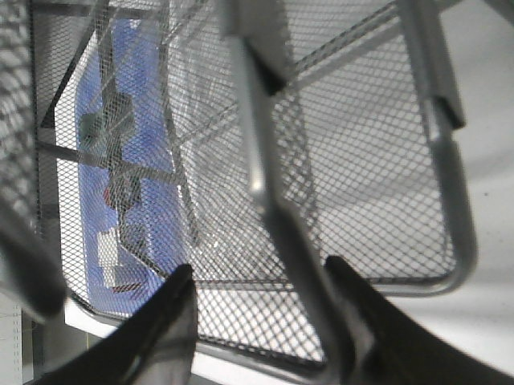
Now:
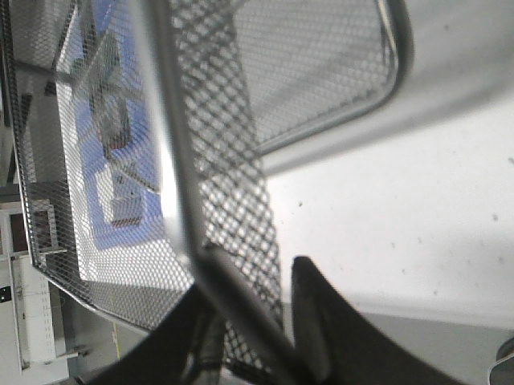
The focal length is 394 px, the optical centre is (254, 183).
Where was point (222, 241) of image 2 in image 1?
out of view
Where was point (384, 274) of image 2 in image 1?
out of view
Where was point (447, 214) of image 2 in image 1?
out of view
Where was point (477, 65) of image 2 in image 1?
out of view
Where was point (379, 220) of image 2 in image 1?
out of view
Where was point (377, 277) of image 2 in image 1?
out of view
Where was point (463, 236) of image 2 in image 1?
out of view
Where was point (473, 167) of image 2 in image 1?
out of view
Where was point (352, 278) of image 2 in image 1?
out of view
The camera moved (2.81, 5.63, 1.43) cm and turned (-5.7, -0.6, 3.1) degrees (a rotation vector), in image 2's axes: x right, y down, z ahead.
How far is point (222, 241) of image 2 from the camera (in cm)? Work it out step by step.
Match in image 1: out of view, so can't triangulate
Depth ≈ 13.2 cm
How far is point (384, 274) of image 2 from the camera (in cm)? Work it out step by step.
Match in image 1: out of view, so can't triangulate
Depth ≈ 17.9 cm
